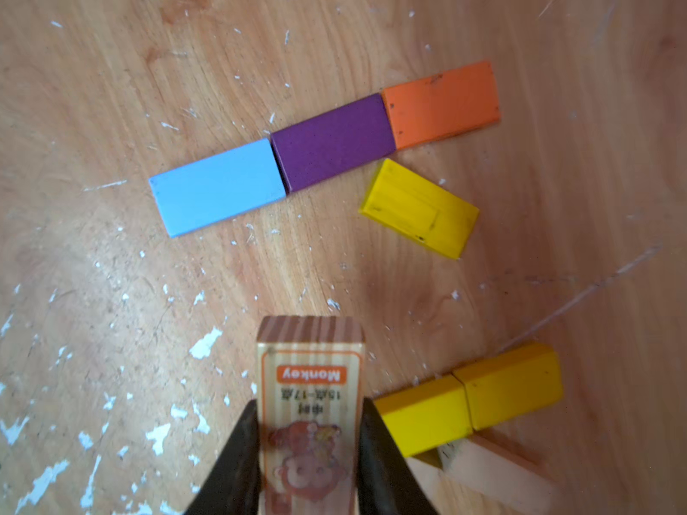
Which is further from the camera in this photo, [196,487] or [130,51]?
[196,487]

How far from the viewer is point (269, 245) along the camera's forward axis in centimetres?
15.7

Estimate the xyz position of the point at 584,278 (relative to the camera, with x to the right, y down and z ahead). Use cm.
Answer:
(15.2, 1.2, 20.4)

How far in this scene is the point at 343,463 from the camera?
8.2 cm

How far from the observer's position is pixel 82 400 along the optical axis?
0.465 ft

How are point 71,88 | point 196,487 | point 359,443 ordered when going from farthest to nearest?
point 196,487 > point 71,88 > point 359,443

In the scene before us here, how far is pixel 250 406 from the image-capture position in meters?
0.087

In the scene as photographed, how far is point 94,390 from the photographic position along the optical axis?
0.143 meters

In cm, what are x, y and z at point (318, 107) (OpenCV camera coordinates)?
(-1.4, -7.7, 15.6)

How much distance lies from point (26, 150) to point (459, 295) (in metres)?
0.245

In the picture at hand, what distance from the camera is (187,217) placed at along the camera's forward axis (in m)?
0.132

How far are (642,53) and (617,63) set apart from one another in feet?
0.060

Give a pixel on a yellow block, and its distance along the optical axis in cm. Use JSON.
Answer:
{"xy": [421, 209], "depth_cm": 16.2}

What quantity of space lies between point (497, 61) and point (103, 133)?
0.220m

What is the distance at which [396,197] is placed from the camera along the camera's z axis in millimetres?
158

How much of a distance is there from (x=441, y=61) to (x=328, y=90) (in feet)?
0.220

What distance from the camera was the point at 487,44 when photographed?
0.174m

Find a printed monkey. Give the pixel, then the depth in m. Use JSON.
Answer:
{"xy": [307, 471], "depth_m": 0.081}

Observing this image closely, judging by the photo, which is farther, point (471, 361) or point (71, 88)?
point (471, 361)
